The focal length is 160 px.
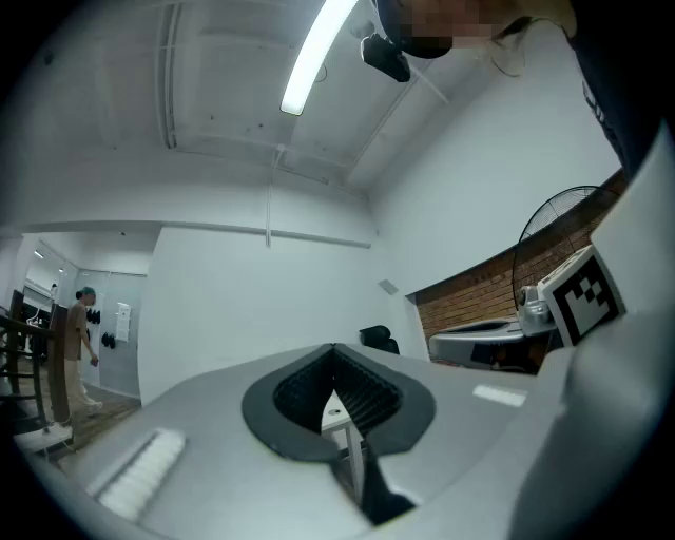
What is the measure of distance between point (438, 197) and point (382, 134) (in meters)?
1.14

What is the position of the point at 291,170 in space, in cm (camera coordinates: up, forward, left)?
(132.1, 191.4, 58.2)

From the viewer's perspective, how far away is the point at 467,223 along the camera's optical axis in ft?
3.92

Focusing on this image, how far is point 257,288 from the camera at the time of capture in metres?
1.22

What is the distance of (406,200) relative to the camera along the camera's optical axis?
1801 mm

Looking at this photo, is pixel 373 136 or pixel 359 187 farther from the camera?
pixel 359 187

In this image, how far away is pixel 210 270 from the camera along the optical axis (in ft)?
3.58

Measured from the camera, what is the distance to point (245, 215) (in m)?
1.37

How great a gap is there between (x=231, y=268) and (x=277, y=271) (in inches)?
15.51

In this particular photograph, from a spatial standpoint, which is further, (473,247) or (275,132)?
(275,132)

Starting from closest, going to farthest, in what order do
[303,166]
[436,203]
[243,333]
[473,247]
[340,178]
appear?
[243,333]
[473,247]
[436,203]
[303,166]
[340,178]

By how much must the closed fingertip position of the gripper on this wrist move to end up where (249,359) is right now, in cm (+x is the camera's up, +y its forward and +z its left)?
(-60.4, 86.6, 62.2)

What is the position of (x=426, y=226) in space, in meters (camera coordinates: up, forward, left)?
(0.456, 1.563, -0.997)

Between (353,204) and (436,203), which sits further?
(353,204)

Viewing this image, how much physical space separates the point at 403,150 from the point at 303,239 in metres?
1.90

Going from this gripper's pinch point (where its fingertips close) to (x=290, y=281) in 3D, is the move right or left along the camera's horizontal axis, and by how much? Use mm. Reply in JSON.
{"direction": "left", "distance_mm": 401}

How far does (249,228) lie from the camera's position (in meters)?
1.35

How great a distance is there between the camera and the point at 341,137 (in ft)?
5.79

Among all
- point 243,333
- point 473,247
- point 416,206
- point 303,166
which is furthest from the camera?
point 303,166

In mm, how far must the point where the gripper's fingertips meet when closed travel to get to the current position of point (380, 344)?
1522

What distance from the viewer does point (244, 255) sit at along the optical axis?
50.12 inches

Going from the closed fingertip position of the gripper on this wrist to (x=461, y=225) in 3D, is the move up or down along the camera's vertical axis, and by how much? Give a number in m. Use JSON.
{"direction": "up", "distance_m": 0.459}

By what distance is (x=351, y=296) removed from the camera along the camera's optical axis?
1.60 m

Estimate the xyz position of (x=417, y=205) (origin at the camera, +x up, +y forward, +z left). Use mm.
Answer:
(736, 1668, -960)

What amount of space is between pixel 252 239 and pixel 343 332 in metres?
1.20

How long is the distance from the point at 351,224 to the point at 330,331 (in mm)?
1322

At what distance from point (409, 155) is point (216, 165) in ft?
8.01
